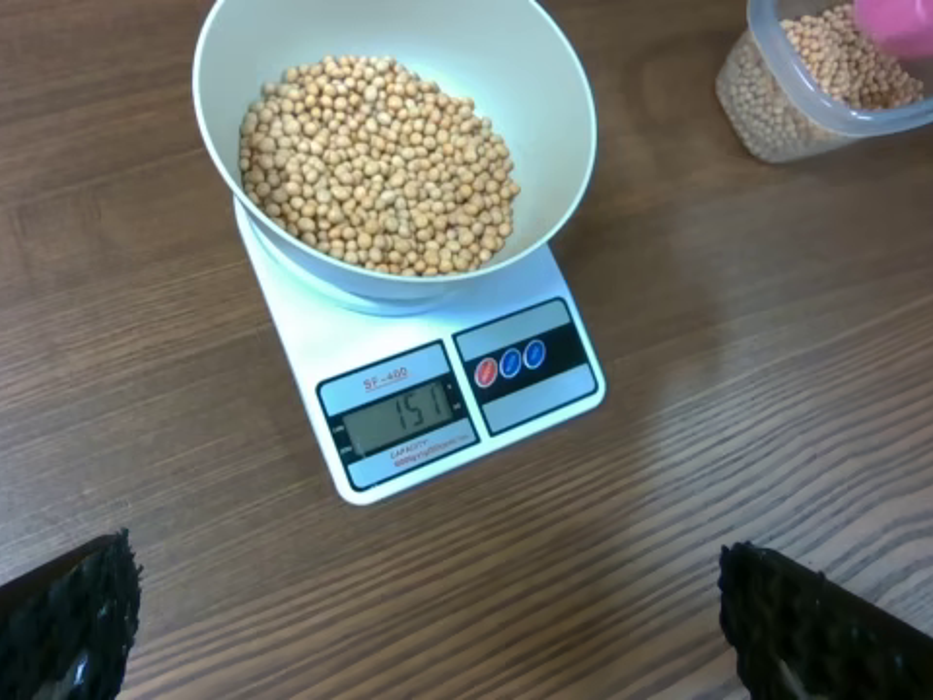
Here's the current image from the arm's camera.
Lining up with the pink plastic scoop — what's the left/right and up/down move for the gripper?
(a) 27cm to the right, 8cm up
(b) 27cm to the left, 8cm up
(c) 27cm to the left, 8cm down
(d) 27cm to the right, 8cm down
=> a
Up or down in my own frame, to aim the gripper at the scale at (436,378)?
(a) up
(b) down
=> b
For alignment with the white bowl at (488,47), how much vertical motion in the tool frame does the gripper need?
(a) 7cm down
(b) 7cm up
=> b
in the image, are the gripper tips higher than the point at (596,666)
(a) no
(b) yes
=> b
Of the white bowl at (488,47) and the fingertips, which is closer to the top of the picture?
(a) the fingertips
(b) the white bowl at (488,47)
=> b
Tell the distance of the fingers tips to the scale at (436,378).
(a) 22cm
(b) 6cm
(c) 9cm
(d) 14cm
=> a
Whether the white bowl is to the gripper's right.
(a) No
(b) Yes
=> b
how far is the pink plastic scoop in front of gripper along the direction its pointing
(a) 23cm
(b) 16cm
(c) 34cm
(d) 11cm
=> c
